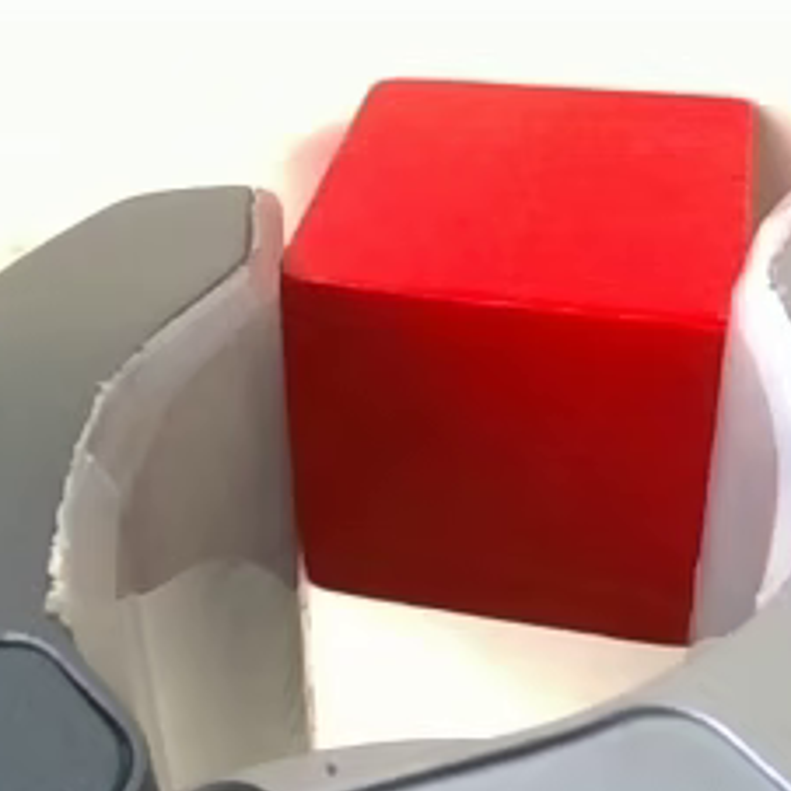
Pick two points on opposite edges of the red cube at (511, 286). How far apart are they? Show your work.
Actual size ~ 5.4 cm
Endpoints: (460, 611), (542, 89)
Apparent size = sqrt((542 - 460)**2 + (611 - 89)**2) = 528 px
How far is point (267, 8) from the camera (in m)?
0.153
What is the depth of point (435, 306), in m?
0.113
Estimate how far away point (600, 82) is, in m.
0.145
